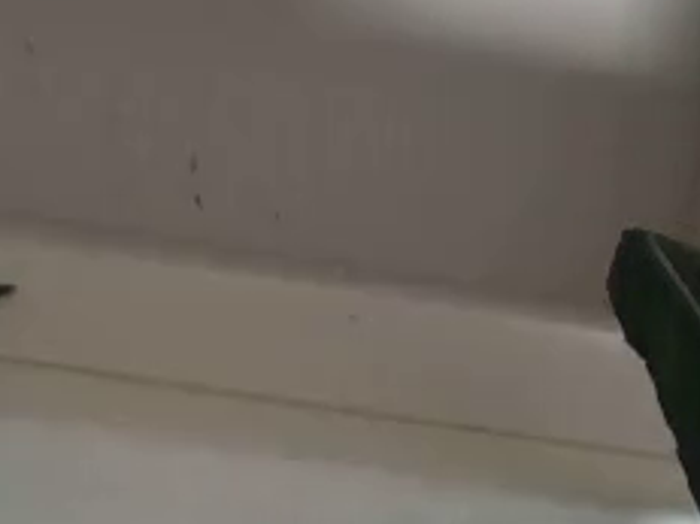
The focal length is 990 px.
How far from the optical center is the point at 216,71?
0.895 feet

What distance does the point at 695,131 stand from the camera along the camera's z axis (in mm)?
301

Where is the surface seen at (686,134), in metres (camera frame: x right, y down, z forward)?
(0.093, -0.036, 0.301)

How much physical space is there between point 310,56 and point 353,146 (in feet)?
0.092

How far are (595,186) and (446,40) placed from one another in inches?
2.37

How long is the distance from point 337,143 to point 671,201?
9.7 centimetres

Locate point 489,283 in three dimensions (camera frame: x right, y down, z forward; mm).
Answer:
(38, 6, 295)

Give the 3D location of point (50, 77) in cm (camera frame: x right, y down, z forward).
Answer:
(-8.4, -5.2, 26.6)

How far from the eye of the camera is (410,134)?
285 millimetres

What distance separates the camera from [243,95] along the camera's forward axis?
0.904 ft

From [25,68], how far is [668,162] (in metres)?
0.184

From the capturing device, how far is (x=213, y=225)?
0.279 metres

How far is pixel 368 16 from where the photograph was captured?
0.277 m

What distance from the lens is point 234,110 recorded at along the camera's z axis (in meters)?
0.276

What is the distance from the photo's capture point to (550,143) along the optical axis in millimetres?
293

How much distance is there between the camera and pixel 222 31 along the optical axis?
27.1cm
